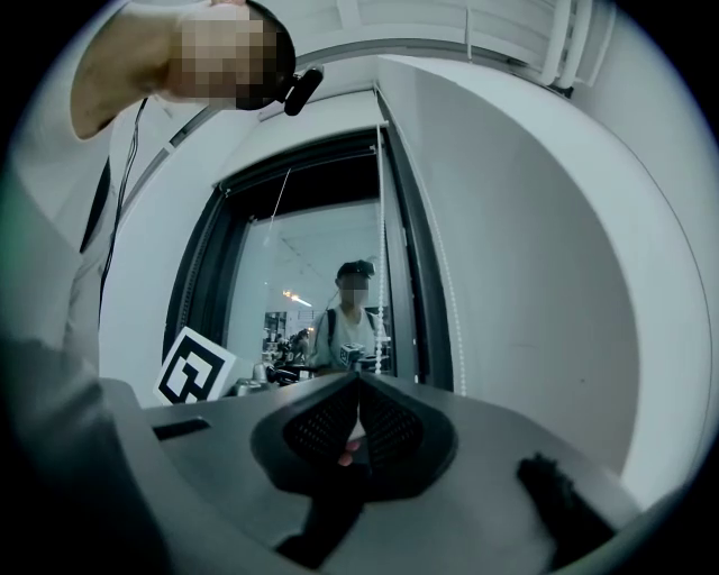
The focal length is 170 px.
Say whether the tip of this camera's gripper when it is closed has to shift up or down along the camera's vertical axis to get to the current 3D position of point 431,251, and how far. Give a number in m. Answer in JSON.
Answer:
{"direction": "up", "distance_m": 0.116}

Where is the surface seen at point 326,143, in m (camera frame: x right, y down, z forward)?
(-0.114, -0.477, 0.455)

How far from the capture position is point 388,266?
331mm

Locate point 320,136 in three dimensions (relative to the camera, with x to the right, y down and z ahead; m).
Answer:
(-0.135, -0.506, 0.449)

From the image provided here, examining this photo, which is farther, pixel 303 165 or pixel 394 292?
pixel 303 165

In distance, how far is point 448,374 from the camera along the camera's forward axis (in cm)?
21.4

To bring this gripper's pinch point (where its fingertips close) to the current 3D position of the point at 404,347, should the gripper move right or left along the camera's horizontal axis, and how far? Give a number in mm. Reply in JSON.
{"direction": "right", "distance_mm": 82}

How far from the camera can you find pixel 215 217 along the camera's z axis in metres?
0.520

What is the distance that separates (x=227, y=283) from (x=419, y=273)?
0.702 m

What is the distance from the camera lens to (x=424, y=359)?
0.819 feet

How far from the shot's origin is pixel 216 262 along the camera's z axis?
0.532 metres

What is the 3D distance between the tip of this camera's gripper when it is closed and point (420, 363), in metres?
0.205

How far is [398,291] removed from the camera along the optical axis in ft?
0.998

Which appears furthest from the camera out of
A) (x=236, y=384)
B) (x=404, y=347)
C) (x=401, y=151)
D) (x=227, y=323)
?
(x=227, y=323)

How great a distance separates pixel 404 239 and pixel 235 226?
0.717 metres

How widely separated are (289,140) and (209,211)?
418 mm

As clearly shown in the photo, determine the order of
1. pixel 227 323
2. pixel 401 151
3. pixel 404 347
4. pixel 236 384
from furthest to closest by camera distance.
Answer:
1. pixel 227 323
2. pixel 401 151
3. pixel 404 347
4. pixel 236 384

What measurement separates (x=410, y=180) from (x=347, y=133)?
0.313m

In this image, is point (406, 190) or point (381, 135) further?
point (381, 135)

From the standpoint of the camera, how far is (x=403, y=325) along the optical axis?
0.285m

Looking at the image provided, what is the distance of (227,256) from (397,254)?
0.670 metres

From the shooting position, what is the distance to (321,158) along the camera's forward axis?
47.9 cm

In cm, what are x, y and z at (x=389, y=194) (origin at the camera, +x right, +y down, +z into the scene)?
(6.9, -22.6, 38.0)

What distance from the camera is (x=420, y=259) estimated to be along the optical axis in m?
0.276

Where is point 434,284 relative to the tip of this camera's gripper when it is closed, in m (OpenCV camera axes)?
(0.124, -0.058, 0.153)

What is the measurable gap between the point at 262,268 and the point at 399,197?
567 mm

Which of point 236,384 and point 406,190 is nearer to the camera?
point 236,384
